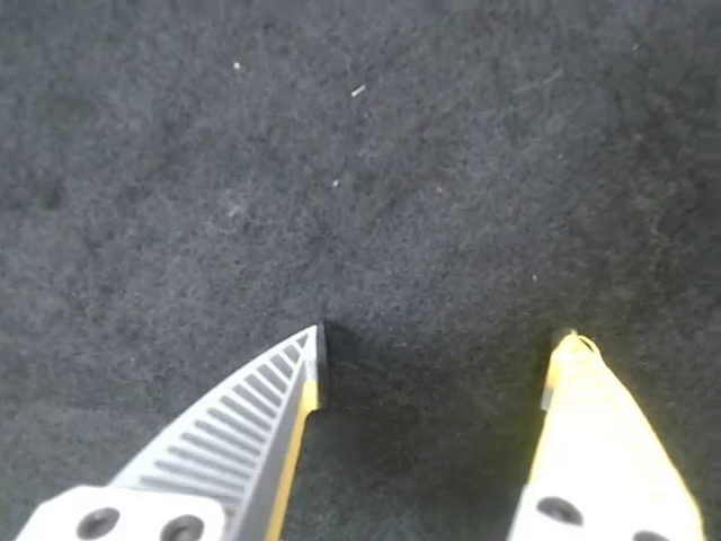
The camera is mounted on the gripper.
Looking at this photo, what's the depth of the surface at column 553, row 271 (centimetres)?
12.2 cm
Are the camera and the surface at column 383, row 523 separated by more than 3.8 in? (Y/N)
Y
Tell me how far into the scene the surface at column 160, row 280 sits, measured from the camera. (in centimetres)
12.7 cm
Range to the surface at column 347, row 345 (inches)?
5.1 in
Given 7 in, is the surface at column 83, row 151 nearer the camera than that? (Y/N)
Y
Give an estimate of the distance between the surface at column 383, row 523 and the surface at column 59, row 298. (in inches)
4.1 in
